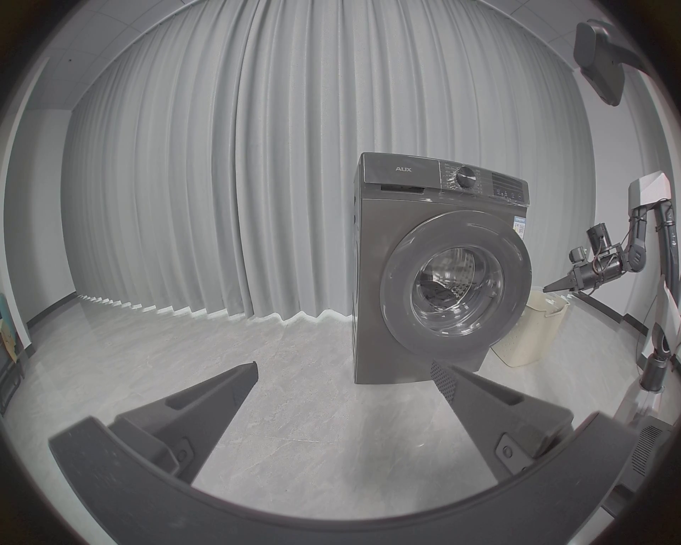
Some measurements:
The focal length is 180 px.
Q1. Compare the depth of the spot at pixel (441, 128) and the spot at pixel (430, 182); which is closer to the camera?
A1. spot at pixel (430, 182)

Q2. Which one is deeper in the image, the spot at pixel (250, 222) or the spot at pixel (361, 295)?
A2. spot at pixel (250, 222)

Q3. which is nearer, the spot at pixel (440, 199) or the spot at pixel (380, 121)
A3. spot at pixel (440, 199)

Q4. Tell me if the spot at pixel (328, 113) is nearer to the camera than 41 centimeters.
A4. no

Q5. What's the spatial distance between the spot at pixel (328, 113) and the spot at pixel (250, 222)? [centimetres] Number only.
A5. 73.9

